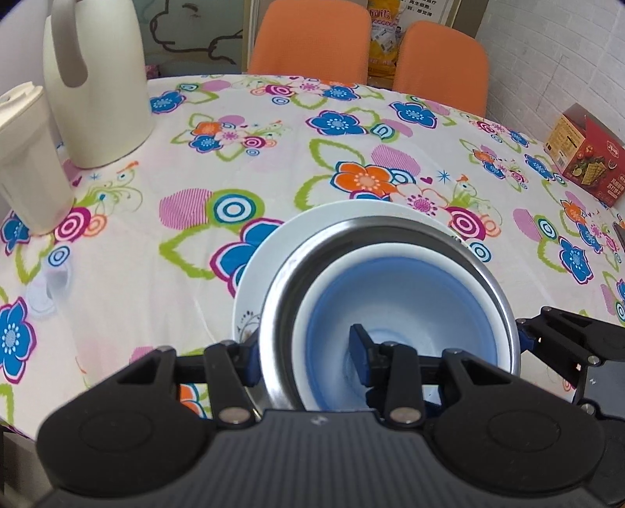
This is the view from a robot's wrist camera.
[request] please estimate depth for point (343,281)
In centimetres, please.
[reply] 13.9
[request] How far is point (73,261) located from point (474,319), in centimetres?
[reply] 31.6
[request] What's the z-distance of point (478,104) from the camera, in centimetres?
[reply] 85.0
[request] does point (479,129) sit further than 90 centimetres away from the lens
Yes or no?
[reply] No
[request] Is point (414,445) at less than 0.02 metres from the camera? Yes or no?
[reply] No
